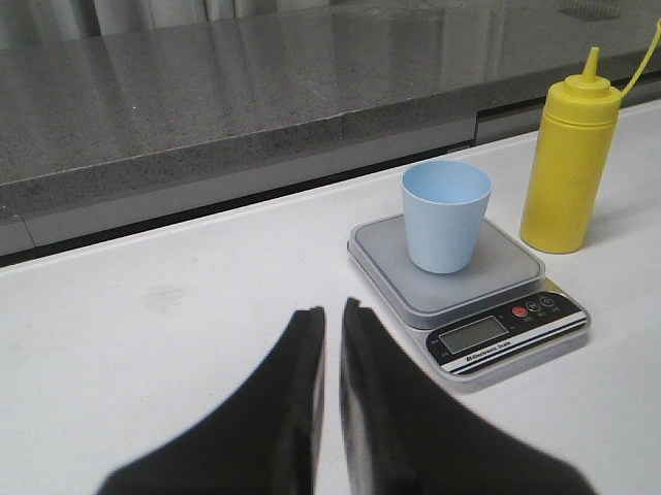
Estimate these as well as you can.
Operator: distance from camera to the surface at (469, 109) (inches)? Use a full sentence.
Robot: From the lens, the surface at (469, 109) is about 27.6 in away.
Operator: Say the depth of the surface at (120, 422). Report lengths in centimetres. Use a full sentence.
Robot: From where the picture was taken, the surface at (120, 422) is about 38.9 cm away.
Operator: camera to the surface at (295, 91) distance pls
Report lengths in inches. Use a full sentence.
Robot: The distance between the lens and the surface at (295, 91) is 27.6 in.
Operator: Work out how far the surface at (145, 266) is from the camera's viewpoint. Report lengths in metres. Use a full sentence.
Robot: From where the picture was taken, the surface at (145, 266) is about 0.549 m away.
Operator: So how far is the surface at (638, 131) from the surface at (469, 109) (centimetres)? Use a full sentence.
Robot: The straight-line distance between the surface at (638, 131) and the surface at (469, 109) is 27.1 cm.
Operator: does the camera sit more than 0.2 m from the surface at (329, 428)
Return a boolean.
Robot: true
